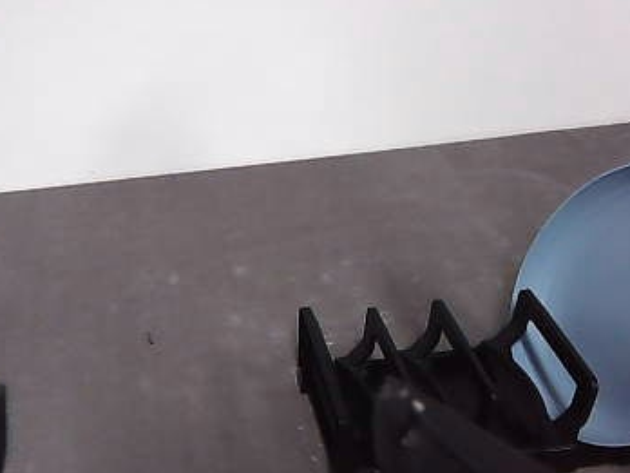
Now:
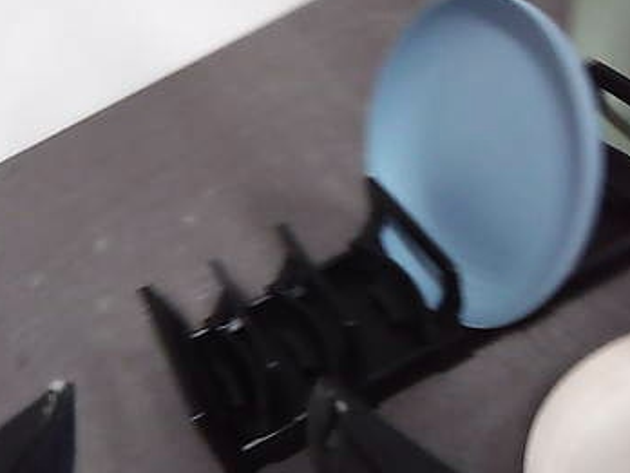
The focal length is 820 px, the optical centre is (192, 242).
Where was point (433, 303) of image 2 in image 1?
[552, 414]
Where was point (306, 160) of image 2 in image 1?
[443, 266]
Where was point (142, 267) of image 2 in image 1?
[275, 300]
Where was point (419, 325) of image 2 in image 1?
[535, 426]
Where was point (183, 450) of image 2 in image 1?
[291, 458]
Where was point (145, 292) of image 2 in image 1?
[306, 312]
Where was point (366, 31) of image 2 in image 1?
[514, 183]
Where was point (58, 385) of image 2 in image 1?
[181, 368]
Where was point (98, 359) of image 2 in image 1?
[222, 360]
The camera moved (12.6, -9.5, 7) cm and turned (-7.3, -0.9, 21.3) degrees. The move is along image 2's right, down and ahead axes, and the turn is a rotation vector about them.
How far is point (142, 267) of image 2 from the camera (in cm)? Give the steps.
In image 1: (275, 300)
Lens distortion: small
With the camera's turn undone = (275, 300) rotated by (7.3, 0.9, -21.3) degrees = (284, 161)
Disparity in x = 284 - 142 = 142 px
Pixels from centre = 284 - 192 = 92 px
Depth = (focal length × move right - pixels from centre × move ahead) / disparity = (820 × 12.6 - 92 × 7) / 142 = (10332 - 644) / 142 = 9688 / 142 = 68.2 cm
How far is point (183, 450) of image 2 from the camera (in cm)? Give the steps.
In image 1: (291, 458)
Lens distortion: small
With the camera's turn undone = (291, 458) rotated by (7.3, 0.9, -21.3) degrees = (353, 300)
Disparity in x = 353 - 183 = 170 px
Pixels from centre = 353 - 192 = 161 px
Depth = (focal length × move right - pixels from centre × move ahead) / disparity = (820 × 12.6 - 161 × 7) / 170 = (10332 - 1127) / 170 = 9205 / 170 = 54.1 cm
